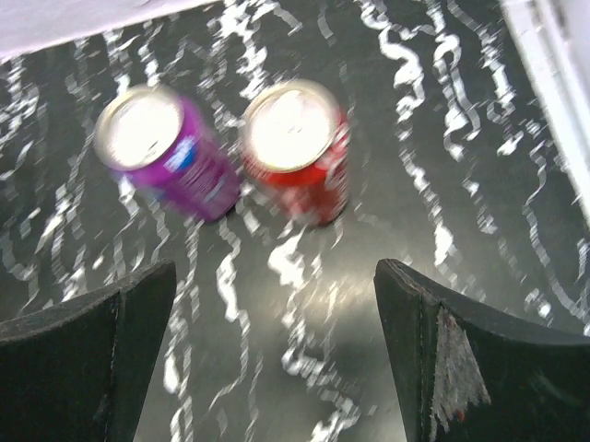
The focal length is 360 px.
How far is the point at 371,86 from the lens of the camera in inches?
12.96

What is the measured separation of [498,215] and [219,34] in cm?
31.4

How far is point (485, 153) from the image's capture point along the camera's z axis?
0.299 meters

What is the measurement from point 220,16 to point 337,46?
131 millimetres

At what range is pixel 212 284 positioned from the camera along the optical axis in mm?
306

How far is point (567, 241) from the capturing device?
0.273 meters

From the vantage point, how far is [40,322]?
0.259ft

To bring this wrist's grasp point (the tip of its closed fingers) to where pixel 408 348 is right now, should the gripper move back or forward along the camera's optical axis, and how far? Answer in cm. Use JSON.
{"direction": "back", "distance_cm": 3.8}

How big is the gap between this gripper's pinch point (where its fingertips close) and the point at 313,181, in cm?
7.3

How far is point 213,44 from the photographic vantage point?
366 mm

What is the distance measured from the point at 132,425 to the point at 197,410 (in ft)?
0.647

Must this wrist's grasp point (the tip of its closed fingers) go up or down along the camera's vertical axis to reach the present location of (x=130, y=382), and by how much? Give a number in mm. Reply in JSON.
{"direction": "down", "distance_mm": 29}

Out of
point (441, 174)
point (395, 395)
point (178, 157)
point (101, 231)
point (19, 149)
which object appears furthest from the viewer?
point (19, 149)

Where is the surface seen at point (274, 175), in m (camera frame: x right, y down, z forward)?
(-0.012, -0.028, 0.204)

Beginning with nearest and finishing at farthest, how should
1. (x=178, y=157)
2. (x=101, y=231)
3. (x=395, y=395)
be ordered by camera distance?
1. (x=178, y=157)
2. (x=395, y=395)
3. (x=101, y=231)

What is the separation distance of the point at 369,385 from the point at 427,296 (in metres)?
0.197

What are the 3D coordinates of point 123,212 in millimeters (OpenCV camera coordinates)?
(-159, -11, 335)

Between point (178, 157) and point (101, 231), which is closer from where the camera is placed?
point (178, 157)

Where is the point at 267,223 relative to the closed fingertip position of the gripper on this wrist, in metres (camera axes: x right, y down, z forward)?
(-0.016, -0.018, 0.162)

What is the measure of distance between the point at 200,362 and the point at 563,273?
0.288 meters

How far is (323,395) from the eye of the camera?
0.893 feet

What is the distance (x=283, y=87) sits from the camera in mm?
210

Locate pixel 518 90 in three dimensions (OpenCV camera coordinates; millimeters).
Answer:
(191, -115, 307)

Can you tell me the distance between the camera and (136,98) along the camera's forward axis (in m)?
0.225

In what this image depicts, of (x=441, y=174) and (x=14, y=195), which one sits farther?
(x=14, y=195)

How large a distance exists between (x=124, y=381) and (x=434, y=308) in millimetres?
88

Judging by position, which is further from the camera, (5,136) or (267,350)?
(5,136)
